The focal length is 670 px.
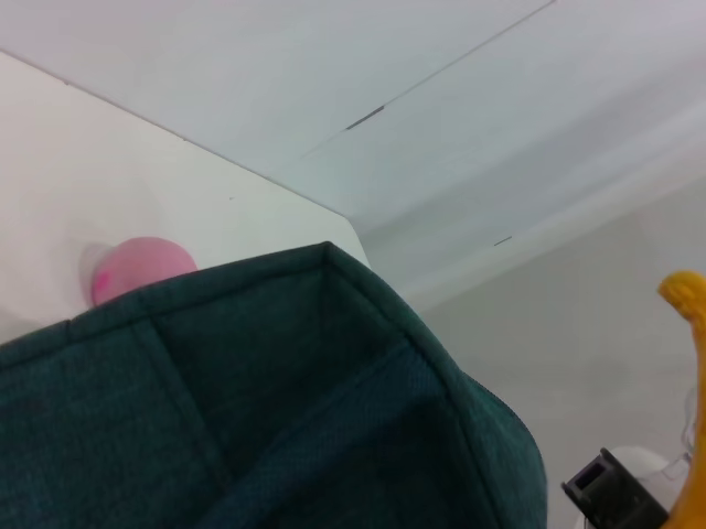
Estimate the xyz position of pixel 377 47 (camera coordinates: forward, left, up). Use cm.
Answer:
(56.1, -2.6, 18.3)

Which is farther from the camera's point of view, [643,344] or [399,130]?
[643,344]

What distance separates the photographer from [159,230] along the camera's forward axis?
491 mm

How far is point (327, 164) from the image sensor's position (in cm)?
72.8

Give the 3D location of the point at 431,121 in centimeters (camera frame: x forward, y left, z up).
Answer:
(72.6, -9.2, 15.8)

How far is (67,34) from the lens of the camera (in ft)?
1.390

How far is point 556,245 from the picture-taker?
165.4 centimetres

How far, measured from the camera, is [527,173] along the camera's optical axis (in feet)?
3.343

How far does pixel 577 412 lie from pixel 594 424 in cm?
4.7

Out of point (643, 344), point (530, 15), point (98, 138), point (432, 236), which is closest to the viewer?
point (98, 138)

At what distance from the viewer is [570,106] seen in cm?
83.8

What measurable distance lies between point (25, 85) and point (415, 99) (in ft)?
1.196

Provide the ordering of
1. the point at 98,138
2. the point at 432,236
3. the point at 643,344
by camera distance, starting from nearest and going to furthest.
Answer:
the point at 98,138
the point at 432,236
the point at 643,344

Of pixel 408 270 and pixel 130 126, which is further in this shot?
pixel 408 270

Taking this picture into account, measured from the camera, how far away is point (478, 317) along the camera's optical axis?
1761 mm

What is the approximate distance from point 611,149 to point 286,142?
64.2 centimetres

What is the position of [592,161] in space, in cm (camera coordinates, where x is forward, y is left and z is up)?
(109.2, -39.8, 17.2)

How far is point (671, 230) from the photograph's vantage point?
1.621 metres

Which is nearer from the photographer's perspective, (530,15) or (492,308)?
(530,15)

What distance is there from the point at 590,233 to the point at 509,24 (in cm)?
116.5

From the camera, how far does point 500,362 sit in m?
1.745

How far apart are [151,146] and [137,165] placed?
3.6 cm

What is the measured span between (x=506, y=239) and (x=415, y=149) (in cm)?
64.4
